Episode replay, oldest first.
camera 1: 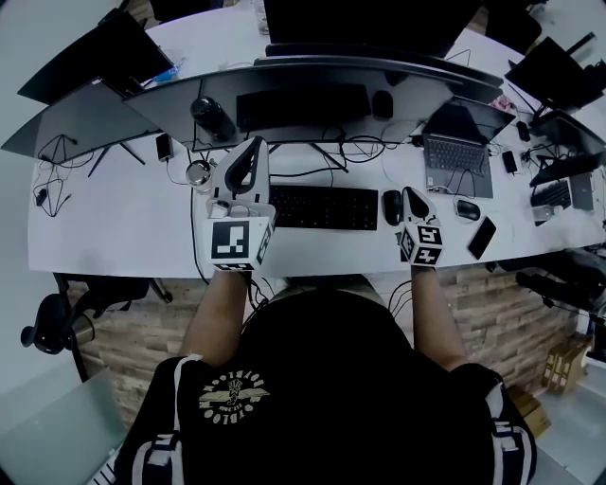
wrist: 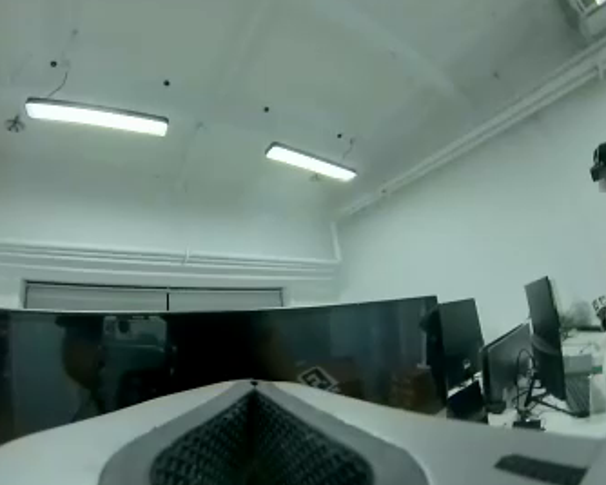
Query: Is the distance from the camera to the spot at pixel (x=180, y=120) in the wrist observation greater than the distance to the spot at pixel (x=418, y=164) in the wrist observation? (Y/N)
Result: N.
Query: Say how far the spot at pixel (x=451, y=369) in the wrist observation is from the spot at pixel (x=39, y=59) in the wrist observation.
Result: 3.72 meters.
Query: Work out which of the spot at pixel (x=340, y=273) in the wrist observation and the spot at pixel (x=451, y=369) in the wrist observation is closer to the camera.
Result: The spot at pixel (x=451, y=369) in the wrist observation.
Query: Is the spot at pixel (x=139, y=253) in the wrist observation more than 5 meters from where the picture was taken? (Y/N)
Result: N.
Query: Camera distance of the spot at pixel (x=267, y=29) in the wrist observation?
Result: 2.04 meters.
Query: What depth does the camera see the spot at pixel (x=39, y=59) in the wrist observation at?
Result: 1.47 meters.
